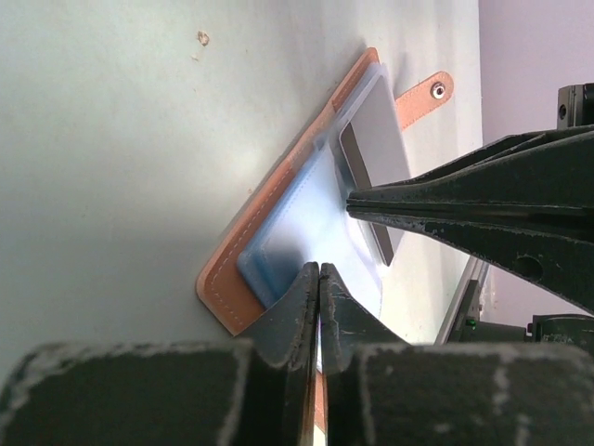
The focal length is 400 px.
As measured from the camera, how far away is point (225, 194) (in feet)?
0.404

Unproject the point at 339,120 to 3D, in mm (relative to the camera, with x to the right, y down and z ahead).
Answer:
(18, -44, 171)

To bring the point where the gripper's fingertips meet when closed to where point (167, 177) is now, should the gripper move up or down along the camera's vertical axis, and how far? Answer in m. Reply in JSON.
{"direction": "up", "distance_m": 0.030}

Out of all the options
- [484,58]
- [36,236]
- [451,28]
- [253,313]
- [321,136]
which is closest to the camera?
[36,236]

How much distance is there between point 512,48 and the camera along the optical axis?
0.558m

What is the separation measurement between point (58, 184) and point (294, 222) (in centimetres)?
7.8

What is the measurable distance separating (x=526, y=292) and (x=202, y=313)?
71.8 cm

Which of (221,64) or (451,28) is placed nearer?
(221,64)

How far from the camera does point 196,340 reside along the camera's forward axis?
0.114 m

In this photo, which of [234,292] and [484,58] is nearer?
[234,292]

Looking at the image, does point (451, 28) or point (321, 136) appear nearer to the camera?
point (321, 136)

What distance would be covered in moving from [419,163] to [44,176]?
261 mm

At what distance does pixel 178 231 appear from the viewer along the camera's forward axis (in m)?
0.108

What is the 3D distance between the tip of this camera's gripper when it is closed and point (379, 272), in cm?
7.9

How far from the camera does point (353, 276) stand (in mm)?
188

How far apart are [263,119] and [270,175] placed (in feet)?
0.063

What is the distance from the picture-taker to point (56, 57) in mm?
82

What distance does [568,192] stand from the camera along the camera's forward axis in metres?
0.100

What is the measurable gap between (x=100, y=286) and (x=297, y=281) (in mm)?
55

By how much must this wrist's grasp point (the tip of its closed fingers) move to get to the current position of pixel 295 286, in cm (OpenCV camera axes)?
(-0.8, 0.0, -3.2)

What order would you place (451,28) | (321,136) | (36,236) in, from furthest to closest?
(451,28) → (321,136) → (36,236)

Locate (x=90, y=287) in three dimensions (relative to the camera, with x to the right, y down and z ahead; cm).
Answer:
(-4.5, 1.4, 8.9)

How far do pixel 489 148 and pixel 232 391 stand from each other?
16.8cm

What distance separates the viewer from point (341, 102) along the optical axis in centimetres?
18.1

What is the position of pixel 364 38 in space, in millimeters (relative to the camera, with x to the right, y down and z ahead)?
(35, -96, 205)

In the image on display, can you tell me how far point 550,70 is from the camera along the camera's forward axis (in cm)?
54.3

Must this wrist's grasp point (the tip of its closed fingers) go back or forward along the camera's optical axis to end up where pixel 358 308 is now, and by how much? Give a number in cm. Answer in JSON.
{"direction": "back", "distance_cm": 5.0}
